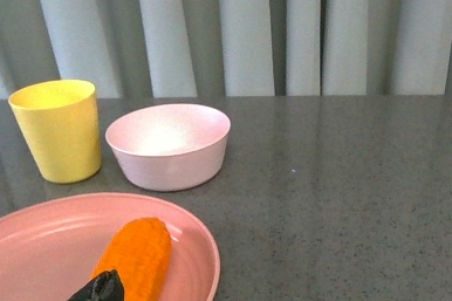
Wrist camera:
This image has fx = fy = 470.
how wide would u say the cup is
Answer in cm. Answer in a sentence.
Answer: Side to side, the width of the cup is about 6.6 cm.
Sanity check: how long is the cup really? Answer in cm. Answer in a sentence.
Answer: The longest visible dimension of the cup is 10.3 cm.
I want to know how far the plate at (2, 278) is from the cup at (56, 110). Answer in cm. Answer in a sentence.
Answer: Going straight from the plate at (2, 278) to the cup at (56, 110) covers 15.0 cm.
